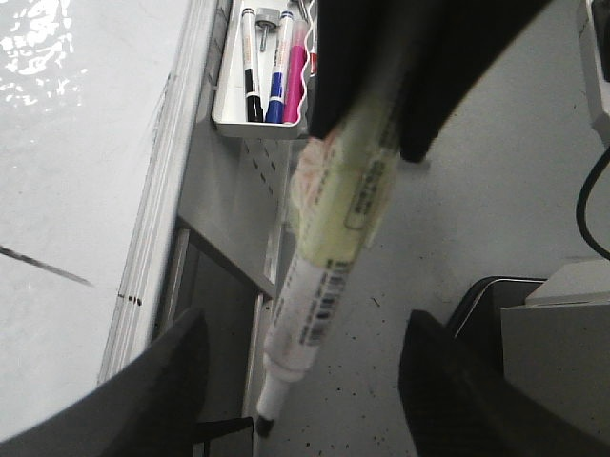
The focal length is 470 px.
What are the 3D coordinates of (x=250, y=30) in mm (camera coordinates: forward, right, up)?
(486, -57, 184)

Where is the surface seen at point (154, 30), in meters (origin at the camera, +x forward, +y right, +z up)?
(0.282, -0.090, 0.106)

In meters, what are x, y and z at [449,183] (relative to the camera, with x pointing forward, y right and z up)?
(1.135, 0.346, 0.063)

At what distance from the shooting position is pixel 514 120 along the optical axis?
117.6 centimetres

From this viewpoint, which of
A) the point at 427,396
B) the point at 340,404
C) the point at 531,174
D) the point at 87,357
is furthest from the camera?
the point at 531,174

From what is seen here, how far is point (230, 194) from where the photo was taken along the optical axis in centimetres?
48.4

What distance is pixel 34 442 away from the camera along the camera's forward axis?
0.202ft

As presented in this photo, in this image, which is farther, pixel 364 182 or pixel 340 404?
pixel 340 404

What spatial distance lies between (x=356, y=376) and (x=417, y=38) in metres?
0.979

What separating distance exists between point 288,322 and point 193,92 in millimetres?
203

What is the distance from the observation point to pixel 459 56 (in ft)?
0.290

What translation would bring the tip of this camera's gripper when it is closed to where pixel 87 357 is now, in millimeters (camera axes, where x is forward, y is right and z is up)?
(104, -101, -36)

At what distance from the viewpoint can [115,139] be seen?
25.2 cm

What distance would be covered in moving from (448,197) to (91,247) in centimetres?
99.4

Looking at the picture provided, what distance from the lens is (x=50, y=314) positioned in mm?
213

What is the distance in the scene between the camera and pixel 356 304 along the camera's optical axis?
105.1 centimetres

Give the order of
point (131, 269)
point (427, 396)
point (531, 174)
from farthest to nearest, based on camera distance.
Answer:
1. point (531, 174)
2. point (131, 269)
3. point (427, 396)

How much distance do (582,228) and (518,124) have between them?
878 mm

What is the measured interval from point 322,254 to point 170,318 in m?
0.273

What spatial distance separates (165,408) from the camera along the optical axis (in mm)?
83

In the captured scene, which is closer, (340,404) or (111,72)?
(111,72)

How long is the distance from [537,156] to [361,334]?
23.42 inches

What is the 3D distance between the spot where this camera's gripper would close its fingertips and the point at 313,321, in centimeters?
0.6

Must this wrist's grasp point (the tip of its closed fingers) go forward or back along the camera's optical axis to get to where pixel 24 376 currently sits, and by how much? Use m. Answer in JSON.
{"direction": "forward", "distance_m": 0.085}

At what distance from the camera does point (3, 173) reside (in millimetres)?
212

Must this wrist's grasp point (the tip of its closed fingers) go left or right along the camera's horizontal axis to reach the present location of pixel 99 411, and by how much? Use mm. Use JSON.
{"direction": "left", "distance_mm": 30}
